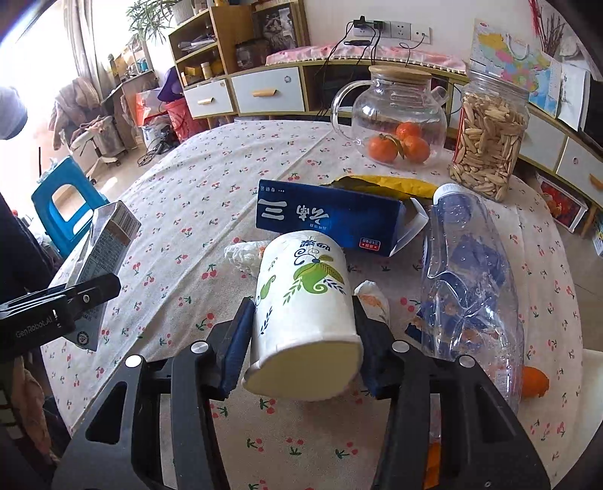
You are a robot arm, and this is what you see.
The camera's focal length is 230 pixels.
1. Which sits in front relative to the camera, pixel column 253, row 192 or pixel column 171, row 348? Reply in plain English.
I'd say pixel column 171, row 348.
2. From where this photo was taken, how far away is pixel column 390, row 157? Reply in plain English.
It's roughly 27.3 cm from the lens.
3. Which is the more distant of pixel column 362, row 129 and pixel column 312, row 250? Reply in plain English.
I think pixel column 362, row 129.
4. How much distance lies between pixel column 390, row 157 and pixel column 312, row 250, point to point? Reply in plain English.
Just about 22.5 cm.
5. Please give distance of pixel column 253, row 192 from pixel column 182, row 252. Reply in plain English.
About 10.7 cm apart.
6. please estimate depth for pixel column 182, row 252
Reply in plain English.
Maybe 22.3 cm.
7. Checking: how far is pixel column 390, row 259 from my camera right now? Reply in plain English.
Pixel column 390, row 259 sits about 18.8 cm away.
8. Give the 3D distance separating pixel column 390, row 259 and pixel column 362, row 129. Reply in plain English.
About 18.7 cm apart.
